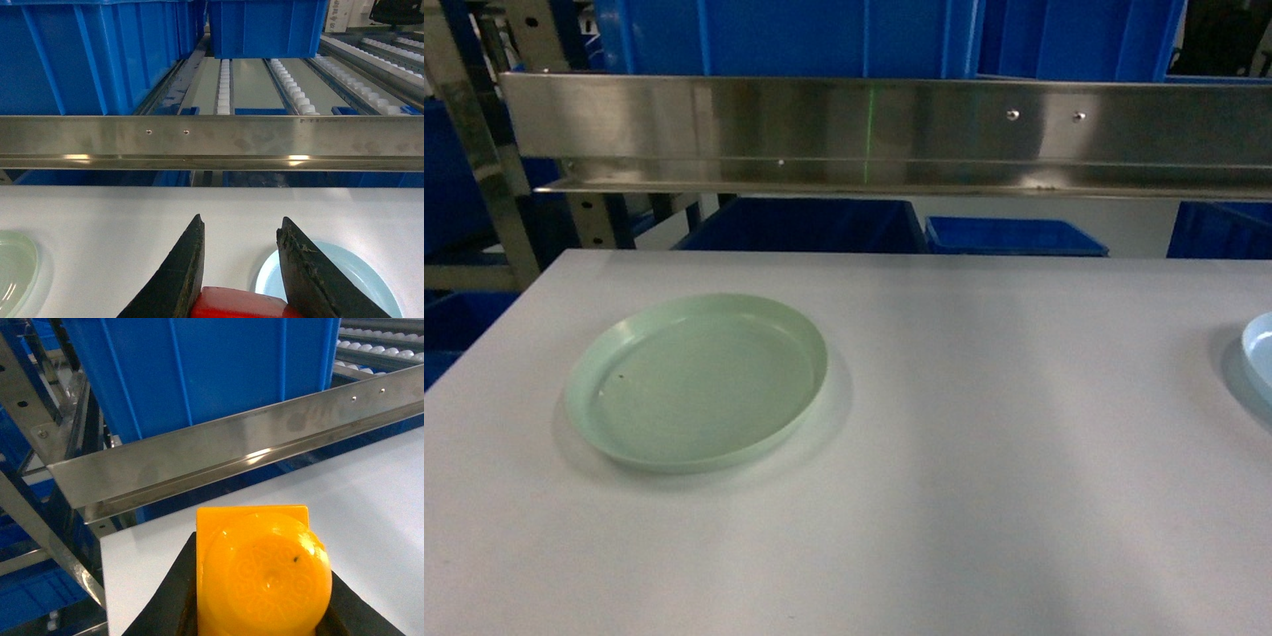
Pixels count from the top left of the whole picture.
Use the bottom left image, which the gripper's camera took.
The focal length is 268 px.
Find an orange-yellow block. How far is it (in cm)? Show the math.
Pixel: (262, 573)
Edges: (197, 570), (331, 570)
Apparent span = 331 - 197 = 134 px
Physical span ~ 3.3 cm
Depth = focal length * physical span / apparent span = 268 * 3.3 / 134 = 6.6 cm
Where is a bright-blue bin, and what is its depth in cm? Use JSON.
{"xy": [198, 365], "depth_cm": 30.7}
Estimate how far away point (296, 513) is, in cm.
7.7
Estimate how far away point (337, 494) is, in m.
0.478
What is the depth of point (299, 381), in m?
0.369
